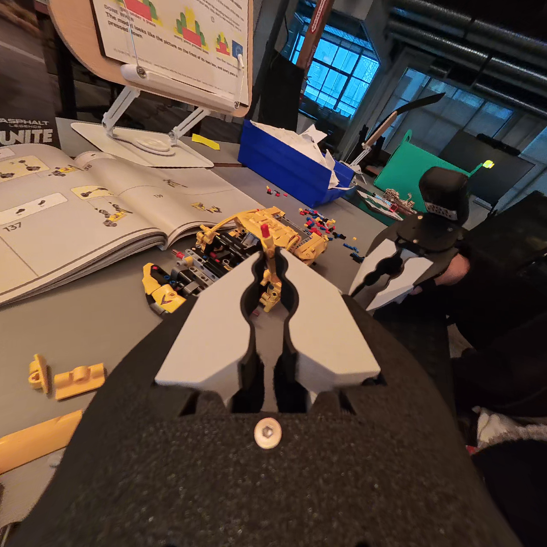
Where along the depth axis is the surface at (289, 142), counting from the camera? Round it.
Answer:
Roughly 25 inches.
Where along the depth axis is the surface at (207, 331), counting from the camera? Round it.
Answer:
Roughly 3 inches.
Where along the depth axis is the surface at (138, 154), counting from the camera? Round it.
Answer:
Roughly 17 inches.
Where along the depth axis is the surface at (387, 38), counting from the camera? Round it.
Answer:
Roughly 194 inches.
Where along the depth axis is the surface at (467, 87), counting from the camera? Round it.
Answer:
Roughly 191 inches.
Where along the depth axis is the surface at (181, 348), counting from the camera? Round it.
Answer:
Roughly 3 inches.
